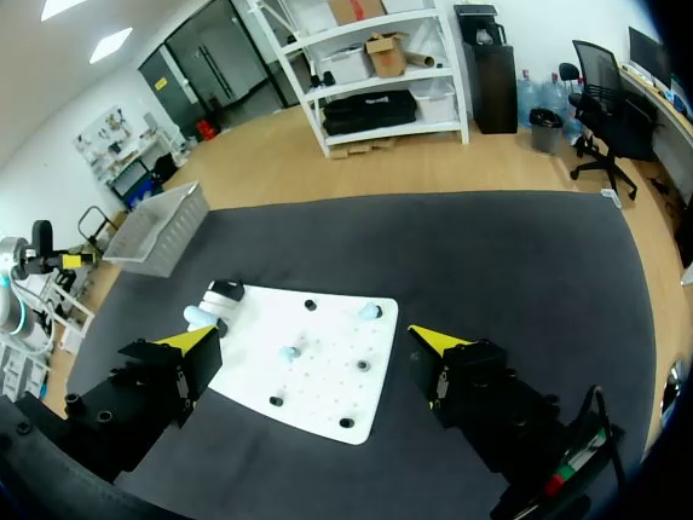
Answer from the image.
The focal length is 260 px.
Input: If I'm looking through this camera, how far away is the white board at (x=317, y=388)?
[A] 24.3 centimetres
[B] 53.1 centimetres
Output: A
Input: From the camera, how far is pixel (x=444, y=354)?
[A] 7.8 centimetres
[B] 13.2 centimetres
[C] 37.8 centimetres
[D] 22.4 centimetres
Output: A
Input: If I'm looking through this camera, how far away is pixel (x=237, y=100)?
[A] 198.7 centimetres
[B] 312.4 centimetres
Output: B
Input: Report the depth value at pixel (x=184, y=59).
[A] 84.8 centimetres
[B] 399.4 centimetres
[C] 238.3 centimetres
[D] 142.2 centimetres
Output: C
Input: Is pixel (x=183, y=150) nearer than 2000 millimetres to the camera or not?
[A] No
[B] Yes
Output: A
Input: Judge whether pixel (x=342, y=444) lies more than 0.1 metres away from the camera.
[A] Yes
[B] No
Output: A
